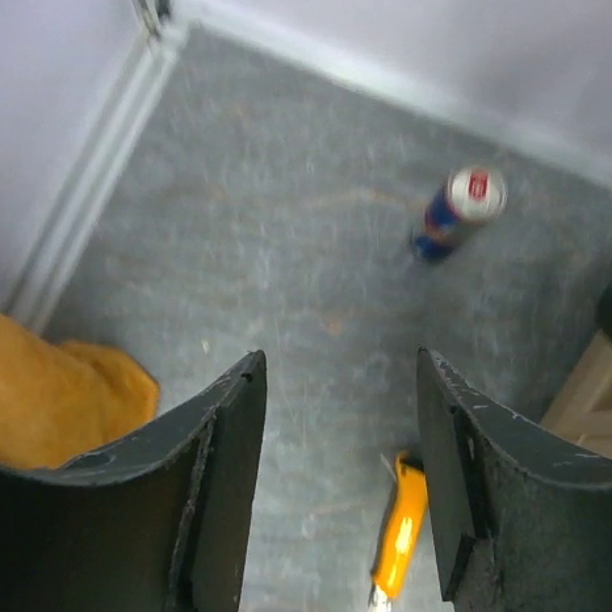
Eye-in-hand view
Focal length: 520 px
Check whether the yellow handle sits less than 0.2 m away from the jaw tips. Return a boolean. -> false
